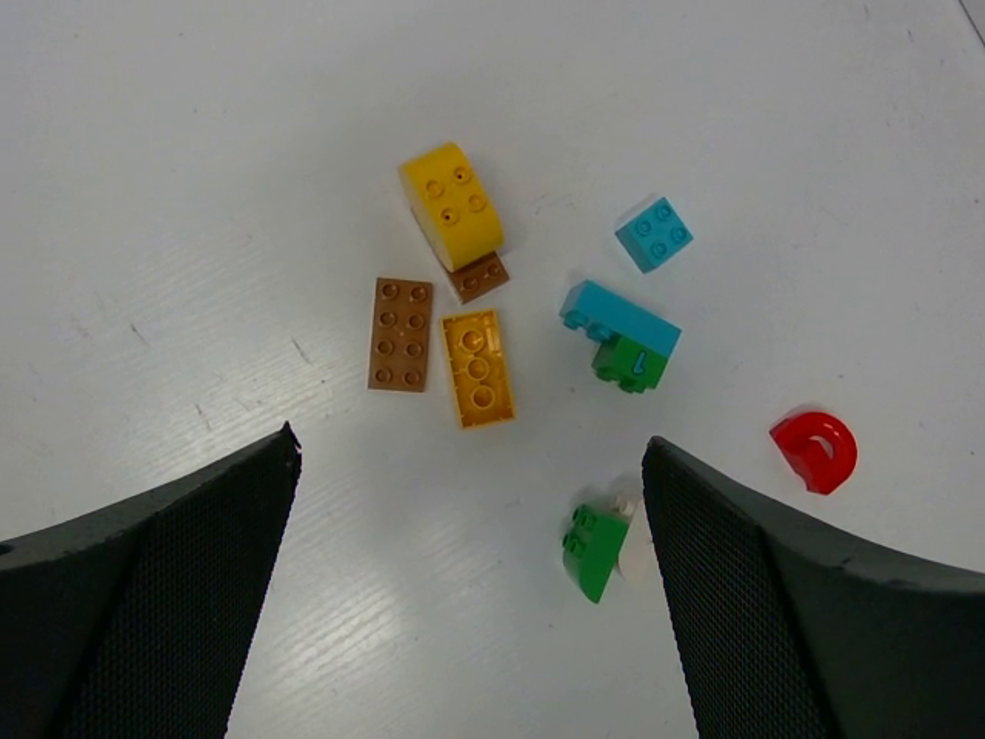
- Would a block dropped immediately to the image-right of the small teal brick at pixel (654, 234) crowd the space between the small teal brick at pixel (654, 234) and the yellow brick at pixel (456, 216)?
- no
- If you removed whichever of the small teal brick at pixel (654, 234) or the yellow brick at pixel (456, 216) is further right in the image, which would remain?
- the yellow brick
